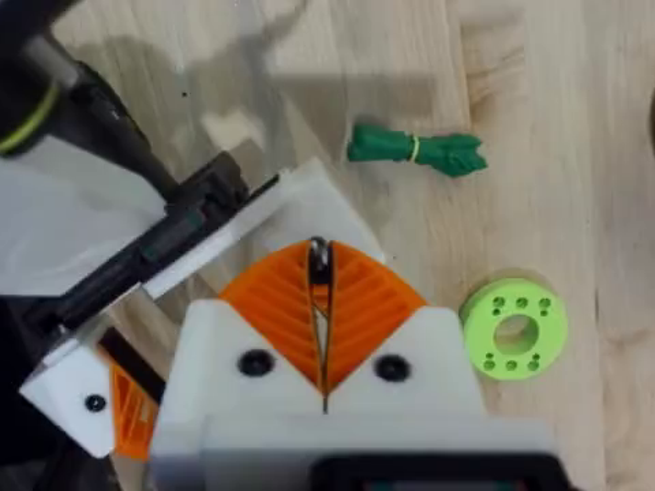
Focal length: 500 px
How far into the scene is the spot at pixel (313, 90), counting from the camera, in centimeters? That's 36.9 cm.
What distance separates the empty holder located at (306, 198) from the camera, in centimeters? The empty holder located at (306, 198) sits about 20.4 cm away.
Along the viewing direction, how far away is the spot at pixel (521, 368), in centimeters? The camera is 42.8 cm from the spot at pixel (521, 368).
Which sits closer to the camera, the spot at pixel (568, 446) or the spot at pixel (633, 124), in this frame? It looks like the spot at pixel (633, 124) is nearer.
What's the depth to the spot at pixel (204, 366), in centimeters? Somewhere near 13.7 cm.
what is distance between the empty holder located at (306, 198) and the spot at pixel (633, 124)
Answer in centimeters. Roughly 32.5 cm.
